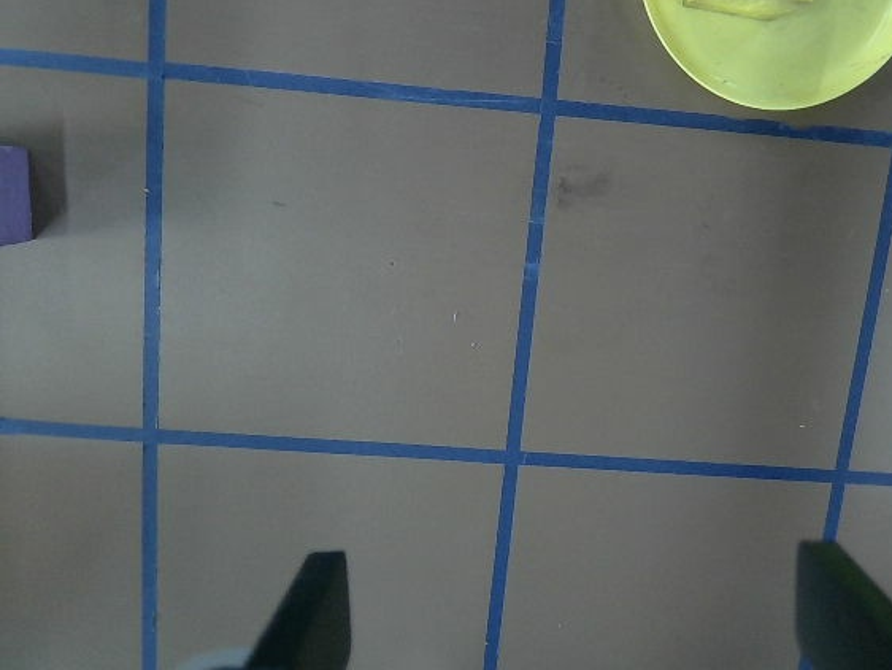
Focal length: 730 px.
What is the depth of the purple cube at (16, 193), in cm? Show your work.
Actual size ≈ 5.9 cm
Edges: (16, 146), (16, 243)
Apparent size = 243 - 146 = 97 px
Depth = focal length * actual size / apparent size = 730 * 5.9 / 97 = 44.4 cm
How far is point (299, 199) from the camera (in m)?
0.468
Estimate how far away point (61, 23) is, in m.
0.440
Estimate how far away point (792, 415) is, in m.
0.517
